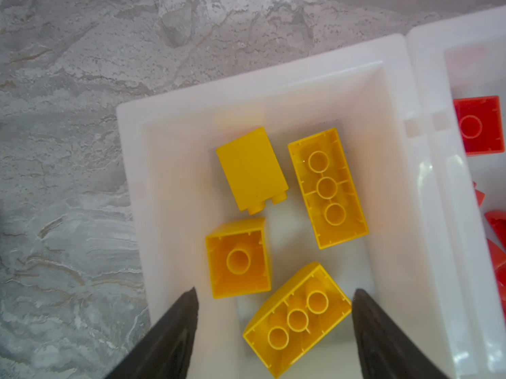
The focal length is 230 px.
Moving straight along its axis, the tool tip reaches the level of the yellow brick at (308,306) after 29 millimetres.
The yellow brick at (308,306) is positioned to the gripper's right.
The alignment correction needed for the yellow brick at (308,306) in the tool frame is 21 millimetres right and 43 millimetres down.
